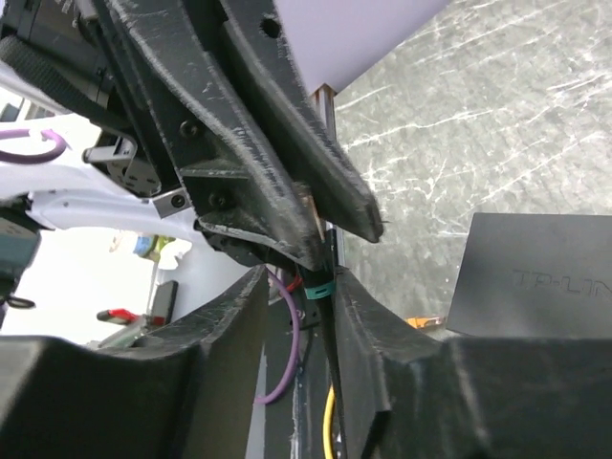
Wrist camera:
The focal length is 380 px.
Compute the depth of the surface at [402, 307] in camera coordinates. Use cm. 36 centimeters
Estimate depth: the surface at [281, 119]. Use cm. 11 centimeters
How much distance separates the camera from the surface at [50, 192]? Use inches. 15 inches
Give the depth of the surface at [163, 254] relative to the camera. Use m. 0.77 meters
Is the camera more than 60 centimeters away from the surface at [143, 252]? Yes
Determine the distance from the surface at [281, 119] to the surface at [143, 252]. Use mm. 759 millimeters
